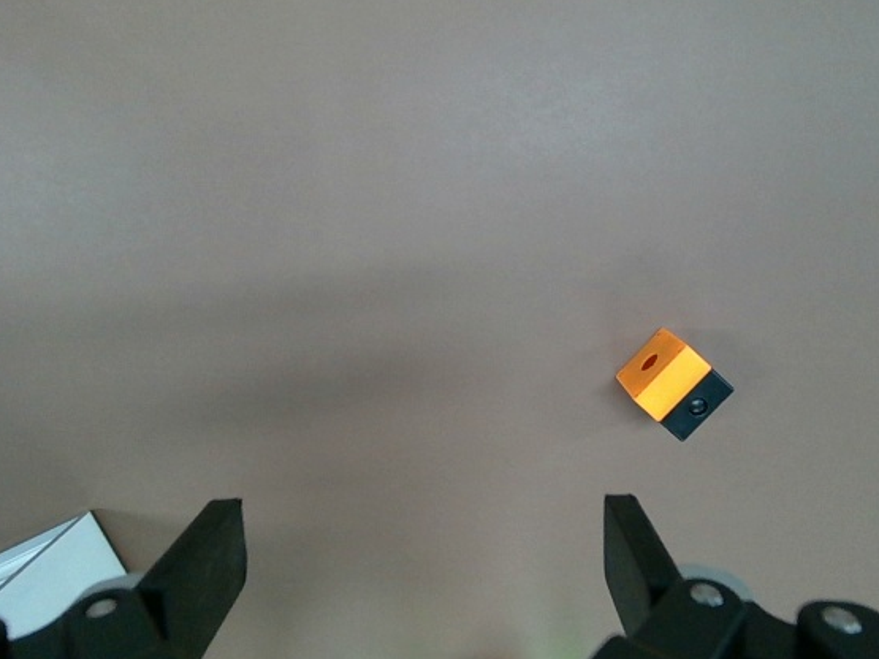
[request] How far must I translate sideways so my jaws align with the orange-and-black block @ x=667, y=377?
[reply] right by 0.201 m
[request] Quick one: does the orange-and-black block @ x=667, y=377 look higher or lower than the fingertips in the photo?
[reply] higher
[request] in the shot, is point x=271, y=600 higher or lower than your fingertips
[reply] lower
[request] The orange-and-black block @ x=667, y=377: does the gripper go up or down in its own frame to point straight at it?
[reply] down
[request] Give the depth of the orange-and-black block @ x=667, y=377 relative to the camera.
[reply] about 0.563 m
